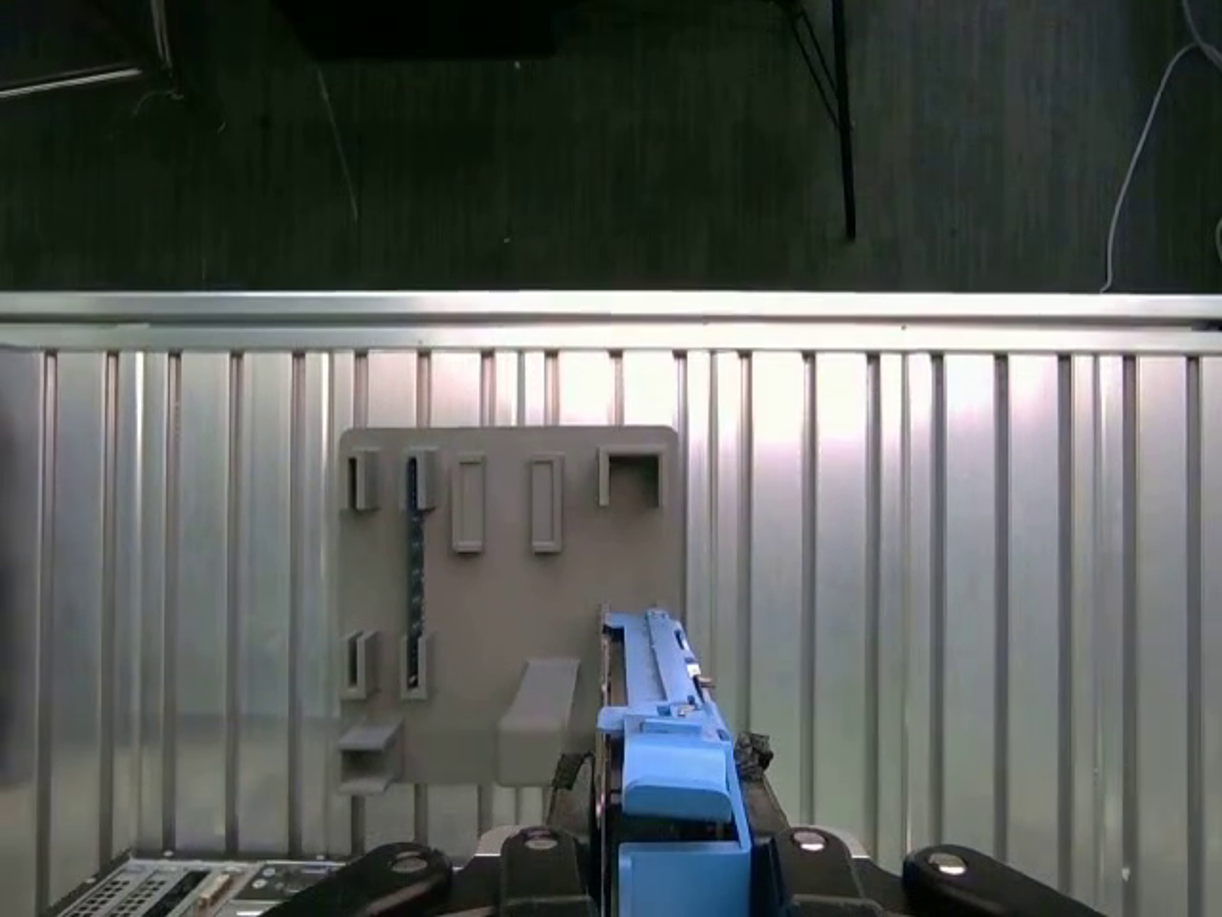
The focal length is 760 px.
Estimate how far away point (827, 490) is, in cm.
46.4
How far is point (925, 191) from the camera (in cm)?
126.1
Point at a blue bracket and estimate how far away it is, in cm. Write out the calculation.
Location: (680, 774)
Endpoints: (622, 771), (732, 758)
Span in pixels = √((732 − 622)² + (771 − 758)²) = 111 px
Physical span ≈ 1.9 cm
Distance = focal length × physical span ÷ span in pixels = 760 × 1.9 ÷ 111 = 13.0 cm
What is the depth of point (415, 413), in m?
0.466
